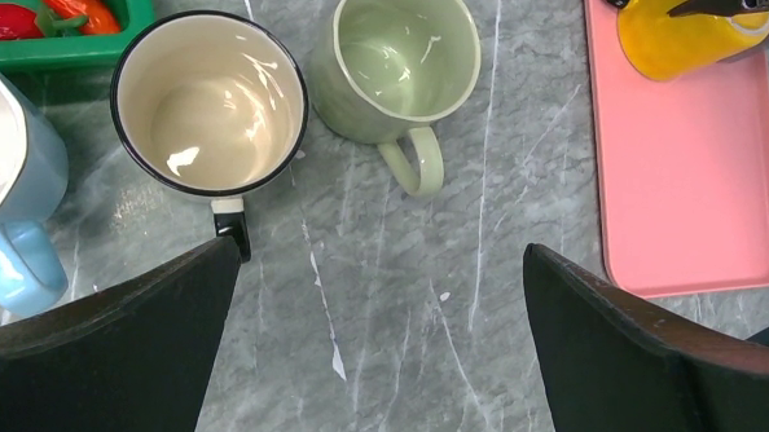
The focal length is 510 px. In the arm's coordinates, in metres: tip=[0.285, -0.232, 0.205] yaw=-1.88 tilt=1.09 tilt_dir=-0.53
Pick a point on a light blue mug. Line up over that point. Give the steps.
Light blue mug: at (27, 168)
Where the gripper would land: (274, 263)
Gap right in the image: about -0.111 m
Gap up in the image: about 0.033 m
Image right, in the arm's axes = (cos(yaw), sin(yaw)) = (cos(-1.88), sin(-1.88)) = (-0.304, -0.953)
Image up, in the arm's axes = (-sin(yaw), cos(yaw)) = (0.953, -0.304)
Move = gap right * image right + gap up * image up = -0.111 * (-0.304, -0.953) + 0.033 * (0.953, -0.304) = (0.065, 0.096) m
Target = tip + move = (0.285, -0.232) + (0.065, 0.096) = (0.350, -0.136) m
Length of the move = sqrt(0.065^2 + 0.096^2) = 0.116 m
Already lined up (within 0.02 m)? 0.116 >= 0.02, so no
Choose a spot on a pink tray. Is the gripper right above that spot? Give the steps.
Pink tray: at (689, 162)
Where the gripper would land: (274, 263)
Gap right in the image: about 0.369 m
Gap up in the image: about 0.098 m
Image right, in the arm's axes = (cos(yaw), sin(yaw)) = (cos(-1.88), sin(-1.88)) = (-0.304, -0.953)
Image up, in the arm's axes = (-sin(yaw), cos(yaw)) = (0.953, -0.304)
Move = gap right * image right + gap up * image up = 0.369 * (-0.304, -0.953) + 0.098 * (0.953, -0.304) = (-0.019, -0.381) m
Target = tip + move = (0.285, -0.232) + (-0.019, -0.381) = (0.266, -0.613) m
Length of the move = sqrt((-0.019)^2 + (-0.381)^2) = 0.381 m
Lined up (within 0.02 m)? 0.381 >= 0.02, so no
